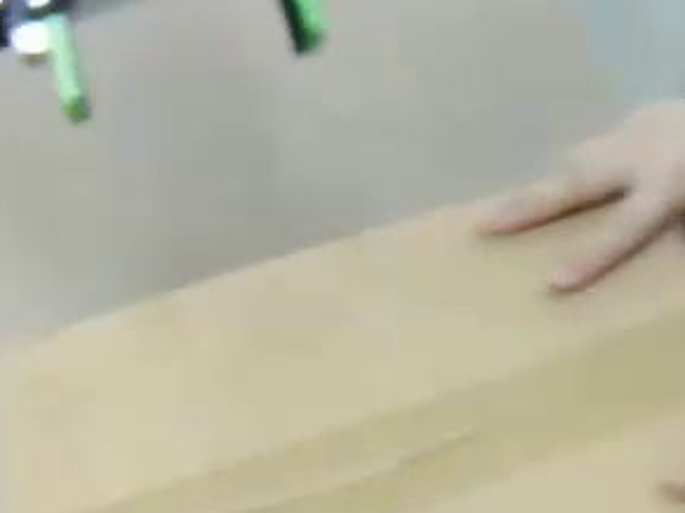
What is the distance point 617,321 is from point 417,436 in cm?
11.0

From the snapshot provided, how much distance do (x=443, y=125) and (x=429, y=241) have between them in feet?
0.710

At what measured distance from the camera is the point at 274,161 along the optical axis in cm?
61.3

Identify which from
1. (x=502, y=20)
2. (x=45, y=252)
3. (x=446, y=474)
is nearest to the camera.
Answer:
(x=446, y=474)

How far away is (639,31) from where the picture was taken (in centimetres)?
198.6

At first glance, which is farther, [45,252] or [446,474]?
[45,252]

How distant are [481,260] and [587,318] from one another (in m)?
0.059

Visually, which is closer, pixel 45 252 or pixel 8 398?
pixel 8 398

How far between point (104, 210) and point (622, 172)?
14.22 inches

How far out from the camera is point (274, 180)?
1.973 ft

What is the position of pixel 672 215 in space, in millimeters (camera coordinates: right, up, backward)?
(163, 24, -407)

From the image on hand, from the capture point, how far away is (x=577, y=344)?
377 millimetres

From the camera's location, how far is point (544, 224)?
1.379 ft

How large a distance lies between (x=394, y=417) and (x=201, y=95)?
38.5cm

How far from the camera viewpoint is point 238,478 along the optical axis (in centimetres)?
35.4

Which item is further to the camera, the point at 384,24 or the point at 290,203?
the point at 384,24

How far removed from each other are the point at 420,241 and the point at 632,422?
137 millimetres

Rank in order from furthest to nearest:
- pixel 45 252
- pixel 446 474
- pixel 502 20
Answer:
pixel 502 20
pixel 45 252
pixel 446 474

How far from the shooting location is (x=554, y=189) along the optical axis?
0.420m

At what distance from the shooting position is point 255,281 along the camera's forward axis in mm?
418

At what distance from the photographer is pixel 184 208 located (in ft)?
1.951

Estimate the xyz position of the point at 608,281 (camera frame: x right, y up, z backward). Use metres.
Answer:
(0.126, -0.010, -0.397)

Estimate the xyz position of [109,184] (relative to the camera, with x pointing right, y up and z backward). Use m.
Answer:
(-0.172, 0.055, -0.619)
